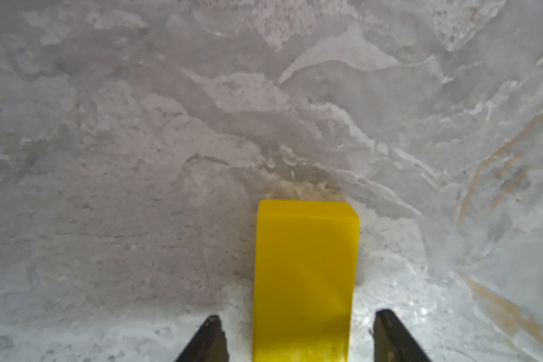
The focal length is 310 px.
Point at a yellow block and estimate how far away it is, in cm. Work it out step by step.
Pixel: (285, 359)
Endpoints: (254, 304), (351, 307)
Size in pixels = sqrt((351 - 254)^2 + (307 - 304)^2) = 97 px
True size ≈ 2.9 cm
Distance = focal length * true size / size in pixels = 310 * 2.9 / 97 = 9.3 cm
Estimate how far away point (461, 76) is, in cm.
9.8
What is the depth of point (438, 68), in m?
0.097
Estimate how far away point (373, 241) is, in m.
0.104
